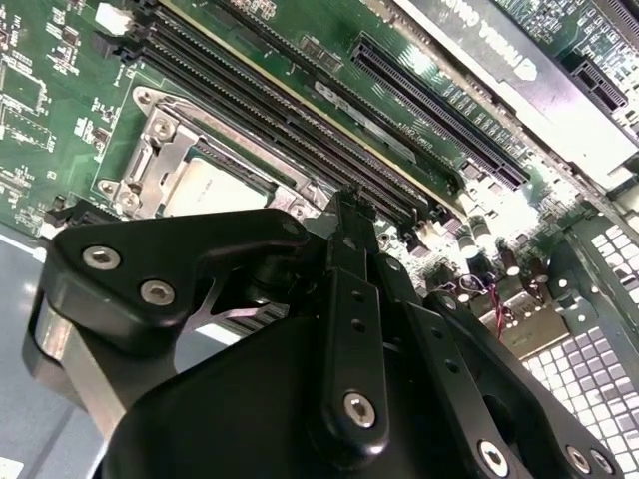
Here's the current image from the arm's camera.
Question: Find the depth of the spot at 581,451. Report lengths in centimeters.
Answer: 7.8 centimeters

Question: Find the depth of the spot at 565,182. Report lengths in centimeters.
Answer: 17.2 centimeters

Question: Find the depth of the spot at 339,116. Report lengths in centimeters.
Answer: 14.7 centimeters

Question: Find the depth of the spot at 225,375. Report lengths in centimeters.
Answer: 6.7 centimeters

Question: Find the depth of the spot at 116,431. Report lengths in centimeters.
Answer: 5.5 centimeters

